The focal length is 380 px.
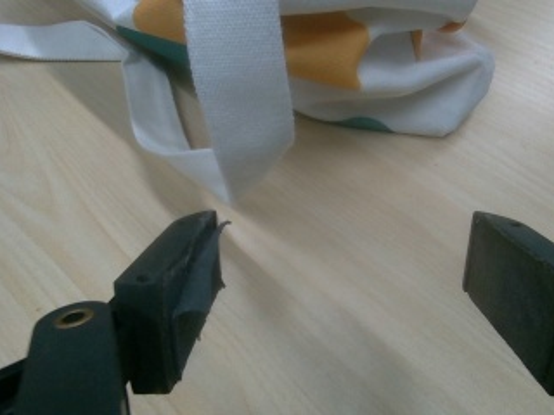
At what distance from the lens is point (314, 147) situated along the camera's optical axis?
191mm

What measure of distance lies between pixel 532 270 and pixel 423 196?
105 mm

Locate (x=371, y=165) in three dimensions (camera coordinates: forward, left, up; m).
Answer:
(0.184, -0.047, 0.021)

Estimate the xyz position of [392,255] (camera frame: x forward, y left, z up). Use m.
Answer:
(0.153, -0.048, -0.020)

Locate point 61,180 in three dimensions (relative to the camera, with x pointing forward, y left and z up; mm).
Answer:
(179, 97, 12)

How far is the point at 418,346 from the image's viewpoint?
13.1cm

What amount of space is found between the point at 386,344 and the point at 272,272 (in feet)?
0.165

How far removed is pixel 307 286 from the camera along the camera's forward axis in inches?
5.70

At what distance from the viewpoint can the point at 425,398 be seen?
12.1 centimetres

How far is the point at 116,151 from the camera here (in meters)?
0.189

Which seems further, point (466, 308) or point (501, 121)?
point (501, 121)

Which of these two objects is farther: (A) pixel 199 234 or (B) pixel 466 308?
(B) pixel 466 308

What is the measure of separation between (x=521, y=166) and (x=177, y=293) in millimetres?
187

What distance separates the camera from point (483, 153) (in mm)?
190

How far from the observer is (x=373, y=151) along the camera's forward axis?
0.190 meters

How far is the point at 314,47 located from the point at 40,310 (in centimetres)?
14.0

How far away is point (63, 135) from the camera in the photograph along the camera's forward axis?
19.6 cm

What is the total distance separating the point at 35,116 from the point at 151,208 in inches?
3.64

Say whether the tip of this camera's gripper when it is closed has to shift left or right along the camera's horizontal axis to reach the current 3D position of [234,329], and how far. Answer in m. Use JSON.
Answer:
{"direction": "left", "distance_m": 0.033}

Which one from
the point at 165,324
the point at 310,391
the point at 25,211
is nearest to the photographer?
the point at 165,324

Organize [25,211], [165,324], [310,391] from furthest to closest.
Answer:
1. [25,211]
2. [310,391]
3. [165,324]

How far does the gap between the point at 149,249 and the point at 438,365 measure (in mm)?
106

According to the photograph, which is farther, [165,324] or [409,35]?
[409,35]

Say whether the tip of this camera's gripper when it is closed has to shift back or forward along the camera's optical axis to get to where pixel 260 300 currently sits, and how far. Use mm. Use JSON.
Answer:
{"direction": "forward", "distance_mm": 31}

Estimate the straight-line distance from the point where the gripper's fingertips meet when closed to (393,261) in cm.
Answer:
5.3

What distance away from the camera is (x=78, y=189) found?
175 mm

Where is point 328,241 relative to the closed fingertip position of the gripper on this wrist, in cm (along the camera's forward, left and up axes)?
(4.6, -0.4, -0.8)
